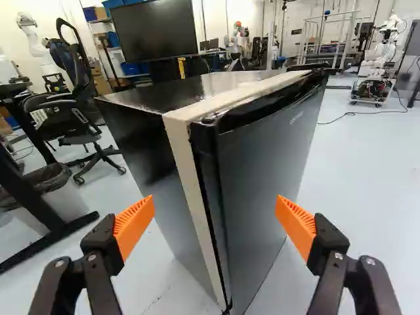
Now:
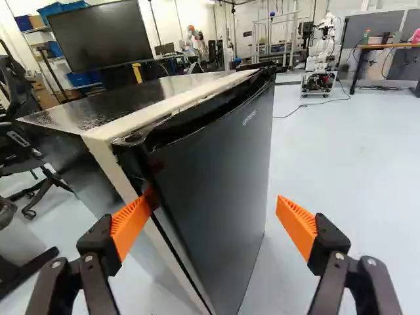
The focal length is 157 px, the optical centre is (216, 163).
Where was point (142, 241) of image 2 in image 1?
[180, 215]
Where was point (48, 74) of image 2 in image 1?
[106, 62]
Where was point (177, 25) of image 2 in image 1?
[224, 21]
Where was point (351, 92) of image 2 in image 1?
[409, 105]
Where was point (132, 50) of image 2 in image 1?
[178, 44]
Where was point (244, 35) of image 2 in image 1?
[292, 32]
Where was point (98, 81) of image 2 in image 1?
[146, 72]
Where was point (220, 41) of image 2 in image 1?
[266, 38]
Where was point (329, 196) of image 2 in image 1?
[365, 215]
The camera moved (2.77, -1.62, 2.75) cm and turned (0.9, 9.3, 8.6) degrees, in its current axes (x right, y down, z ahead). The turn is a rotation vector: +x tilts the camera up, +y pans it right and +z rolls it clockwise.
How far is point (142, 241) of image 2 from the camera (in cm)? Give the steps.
In image 1: (180, 215)
Lens distortion: small
With the camera's turn undone = (180, 215) rotated by (-0.9, -9.3, -8.6) degrees = (161, 227)
Disparity in x = 161 - 142 = 19 px
Pixels from centre = 161 - 216 = -55 px
Depth = (focal length · move right - pixels from centre · move ahead) / disparity = (157 · 2.77 - (-55) · 2.75) / 19 = (434.89 - (-151.25)) / 19 = 586.14 / 19 = 30.8 cm
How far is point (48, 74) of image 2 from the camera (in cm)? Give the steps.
In image 1: (106, 62)
Lens distortion: too large to triangulate
Estimated depth ≈ 305.1 cm
